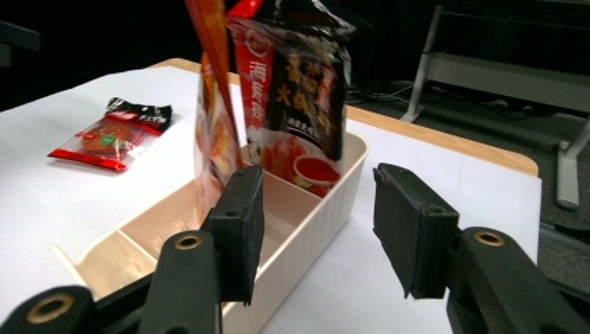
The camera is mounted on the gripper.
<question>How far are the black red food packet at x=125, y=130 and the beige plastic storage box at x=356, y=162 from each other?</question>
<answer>Approx. 340 mm.</answer>
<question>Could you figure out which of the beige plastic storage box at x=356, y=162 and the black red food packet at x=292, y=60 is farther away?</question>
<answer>The beige plastic storage box.</answer>
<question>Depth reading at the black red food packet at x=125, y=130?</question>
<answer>Approx. 436 mm.</answer>
